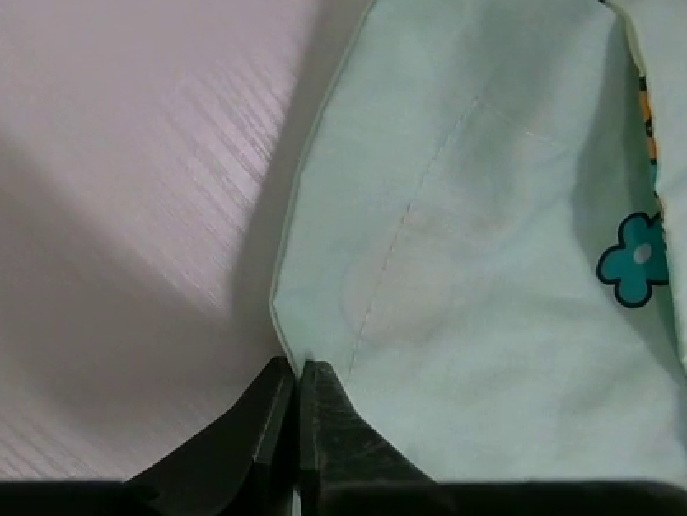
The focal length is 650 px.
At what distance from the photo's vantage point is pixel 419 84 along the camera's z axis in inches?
5.64

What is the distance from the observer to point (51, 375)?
130 mm

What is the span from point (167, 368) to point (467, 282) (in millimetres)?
72

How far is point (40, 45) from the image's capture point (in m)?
0.117

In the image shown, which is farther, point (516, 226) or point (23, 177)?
point (516, 226)

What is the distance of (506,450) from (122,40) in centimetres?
13.2

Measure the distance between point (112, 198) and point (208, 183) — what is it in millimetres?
19

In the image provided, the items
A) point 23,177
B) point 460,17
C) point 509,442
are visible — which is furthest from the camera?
point 509,442

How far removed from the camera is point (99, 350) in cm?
13.3

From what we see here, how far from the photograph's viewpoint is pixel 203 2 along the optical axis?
12.7cm

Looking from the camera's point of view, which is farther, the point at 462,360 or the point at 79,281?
the point at 462,360

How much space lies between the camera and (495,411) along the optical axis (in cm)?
16.3

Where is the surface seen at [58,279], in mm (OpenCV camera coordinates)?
(-57, 4, 127)

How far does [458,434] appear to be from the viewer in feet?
0.529

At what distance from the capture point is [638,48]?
0.149m

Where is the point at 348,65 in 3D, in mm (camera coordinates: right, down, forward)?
(1, -40, 137)

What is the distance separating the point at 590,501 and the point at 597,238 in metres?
0.140

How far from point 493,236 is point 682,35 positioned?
6.2 centimetres

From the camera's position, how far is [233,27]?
5.14 inches

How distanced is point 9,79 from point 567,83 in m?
0.116

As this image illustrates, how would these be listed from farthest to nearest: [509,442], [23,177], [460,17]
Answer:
[509,442] > [460,17] > [23,177]

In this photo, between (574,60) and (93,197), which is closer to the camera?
(93,197)

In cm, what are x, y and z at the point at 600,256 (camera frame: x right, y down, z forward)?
(6.4, 0.0, 16.4)
